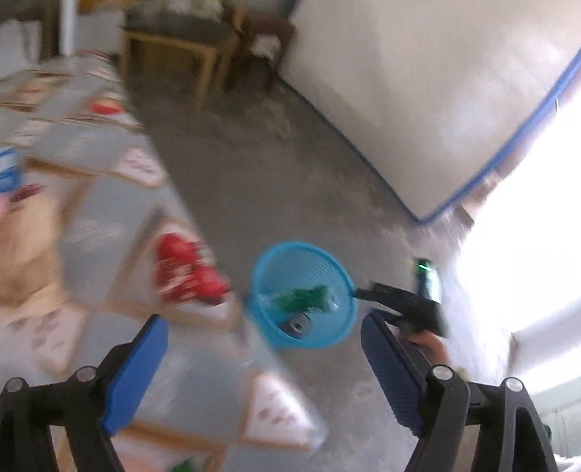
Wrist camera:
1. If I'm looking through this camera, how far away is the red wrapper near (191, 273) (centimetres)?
23.8 cm
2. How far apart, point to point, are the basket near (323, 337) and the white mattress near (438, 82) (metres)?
1.176 m
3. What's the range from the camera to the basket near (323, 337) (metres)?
0.584 m
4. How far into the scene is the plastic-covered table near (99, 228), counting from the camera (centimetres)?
22.0 cm
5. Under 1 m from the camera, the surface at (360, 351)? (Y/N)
Y
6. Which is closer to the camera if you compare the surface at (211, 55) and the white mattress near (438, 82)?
the surface at (211, 55)
